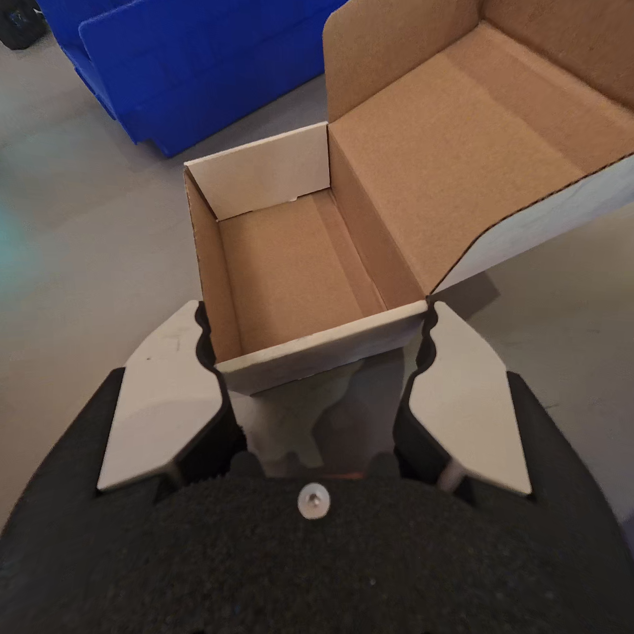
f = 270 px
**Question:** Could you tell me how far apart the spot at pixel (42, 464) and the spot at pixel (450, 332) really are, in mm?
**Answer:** 120 mm or so.

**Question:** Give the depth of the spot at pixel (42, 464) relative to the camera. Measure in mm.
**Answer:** That's 58 mm.

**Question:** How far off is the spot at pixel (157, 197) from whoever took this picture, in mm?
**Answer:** Looks like 253 mm.

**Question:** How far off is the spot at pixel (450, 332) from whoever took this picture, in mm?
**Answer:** Looks like 99 mm.

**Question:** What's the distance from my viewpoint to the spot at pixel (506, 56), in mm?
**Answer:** Estimated at 139 mm.

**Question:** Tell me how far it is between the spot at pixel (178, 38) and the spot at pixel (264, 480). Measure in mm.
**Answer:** They're about 314 mm apart.

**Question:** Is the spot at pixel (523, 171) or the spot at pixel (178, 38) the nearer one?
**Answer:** I'd say the spot at pixel (523, 171).

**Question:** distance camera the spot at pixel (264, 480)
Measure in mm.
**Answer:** 52 mm from the camera.

